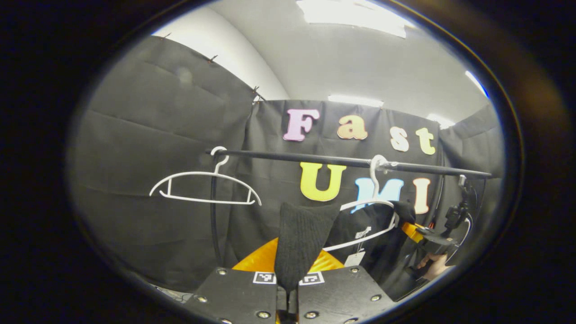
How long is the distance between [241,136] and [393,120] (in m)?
1.35

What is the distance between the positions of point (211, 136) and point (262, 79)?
164.5 cm

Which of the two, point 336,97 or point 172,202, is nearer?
point 172,202

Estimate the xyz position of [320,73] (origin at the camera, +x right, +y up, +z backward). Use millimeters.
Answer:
(613, 1926, -2159)

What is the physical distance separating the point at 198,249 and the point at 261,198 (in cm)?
68.4

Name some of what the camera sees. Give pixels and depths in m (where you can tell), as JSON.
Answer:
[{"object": "vertical black stand pole", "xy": [213, 225]}, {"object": "black knitted garment", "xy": [300, 234]}, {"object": "white hanger", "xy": [376, 180]}, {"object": "black rail", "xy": [314, 157], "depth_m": 0.296}]

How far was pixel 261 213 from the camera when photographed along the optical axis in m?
1.01

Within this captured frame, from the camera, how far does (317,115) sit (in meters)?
1.17

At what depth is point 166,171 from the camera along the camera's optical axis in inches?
23.27

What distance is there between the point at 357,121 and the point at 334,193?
0.69 meters

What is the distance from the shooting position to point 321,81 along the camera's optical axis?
2383 millimetres

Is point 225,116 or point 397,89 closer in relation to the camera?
point 225,116

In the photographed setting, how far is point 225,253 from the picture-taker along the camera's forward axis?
3.050ft

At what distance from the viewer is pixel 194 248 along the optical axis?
66.8cm

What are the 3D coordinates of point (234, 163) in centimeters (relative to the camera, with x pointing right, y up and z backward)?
(-43.4, 0.4, -112.1)

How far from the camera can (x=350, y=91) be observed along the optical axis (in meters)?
2.41

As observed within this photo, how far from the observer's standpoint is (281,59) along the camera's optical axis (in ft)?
6.33

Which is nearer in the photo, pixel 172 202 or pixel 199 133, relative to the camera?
pixel 172 202
